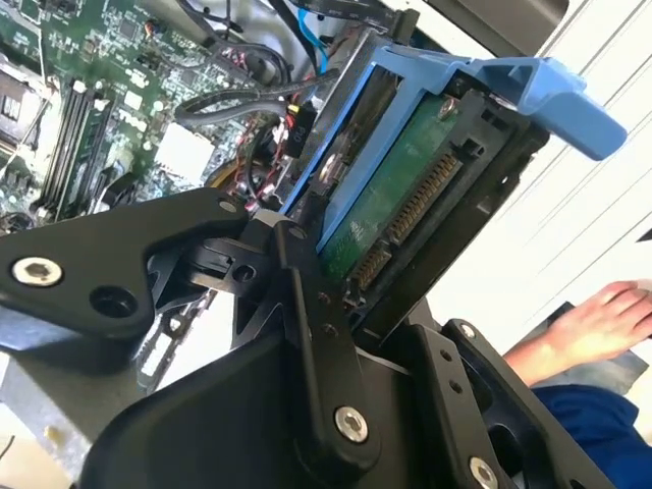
[INFO] the surface at (188, 146) compared to the bare circuit board at (397, 187), nearer: bare circuit board at (397, 187)
[INFO] the surface at (109, 17) or the surface at (241, 392) in front: surface at (241, 392)
[INFO] depth difference (the surface at (183, 186) farther than the surface at (488, 170)) (centimeters): 31.6
